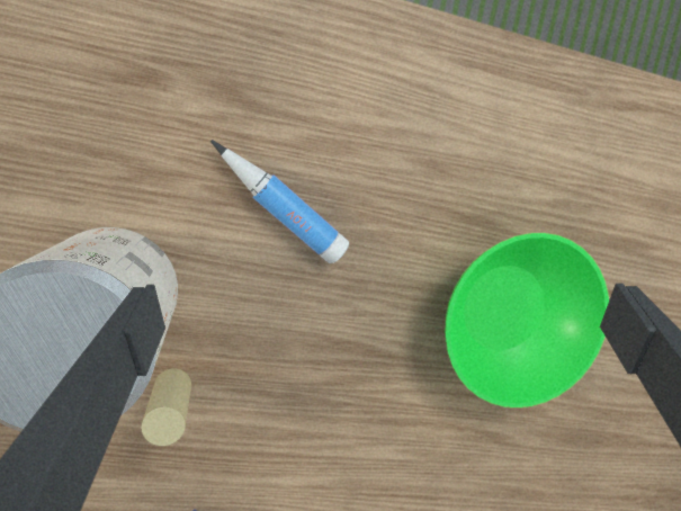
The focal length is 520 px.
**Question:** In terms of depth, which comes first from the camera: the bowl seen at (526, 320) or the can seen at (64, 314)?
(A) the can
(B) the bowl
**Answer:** A

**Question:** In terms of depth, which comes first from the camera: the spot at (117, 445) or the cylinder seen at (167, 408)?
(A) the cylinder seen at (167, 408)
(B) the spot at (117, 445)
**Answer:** A

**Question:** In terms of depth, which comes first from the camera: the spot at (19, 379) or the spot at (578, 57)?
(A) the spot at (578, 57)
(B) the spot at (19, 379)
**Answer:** B

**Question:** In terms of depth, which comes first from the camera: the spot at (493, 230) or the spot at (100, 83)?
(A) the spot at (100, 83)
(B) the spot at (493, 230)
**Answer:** A

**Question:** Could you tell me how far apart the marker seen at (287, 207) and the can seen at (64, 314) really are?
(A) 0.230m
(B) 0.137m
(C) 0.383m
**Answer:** B

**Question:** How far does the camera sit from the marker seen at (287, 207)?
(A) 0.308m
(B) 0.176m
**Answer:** A

